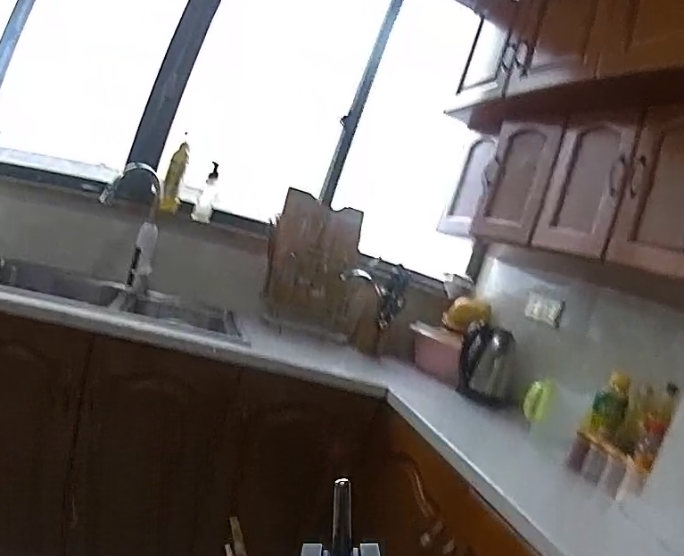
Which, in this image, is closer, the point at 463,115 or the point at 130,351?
the point at 130,351

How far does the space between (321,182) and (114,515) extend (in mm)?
1306

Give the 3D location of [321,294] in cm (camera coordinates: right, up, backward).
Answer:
(-6.7, -5.5, -182.7)

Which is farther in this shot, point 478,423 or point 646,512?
point 478,423

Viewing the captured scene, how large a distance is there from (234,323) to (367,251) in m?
0.722

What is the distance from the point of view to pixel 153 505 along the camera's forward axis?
4.084 feet

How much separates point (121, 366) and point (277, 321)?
0.674m

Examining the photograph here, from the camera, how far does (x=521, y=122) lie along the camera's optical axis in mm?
1770

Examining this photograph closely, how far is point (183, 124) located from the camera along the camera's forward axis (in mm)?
1828

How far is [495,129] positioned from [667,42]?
101.6 centimetres

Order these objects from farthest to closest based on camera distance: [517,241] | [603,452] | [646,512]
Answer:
1. [517,241]
2. [603,452]
3. [646,512]

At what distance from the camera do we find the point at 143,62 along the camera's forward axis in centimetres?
173.7

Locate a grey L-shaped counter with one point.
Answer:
[466, 418]

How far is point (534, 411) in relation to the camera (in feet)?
4.467

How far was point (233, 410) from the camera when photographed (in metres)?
1.278

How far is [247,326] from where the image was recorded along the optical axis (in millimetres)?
1598

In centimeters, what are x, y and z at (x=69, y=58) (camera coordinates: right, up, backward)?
(-91.2, 82.0, -166.0)

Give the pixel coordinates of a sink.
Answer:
(101, 297)

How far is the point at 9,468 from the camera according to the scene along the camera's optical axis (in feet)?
3.756
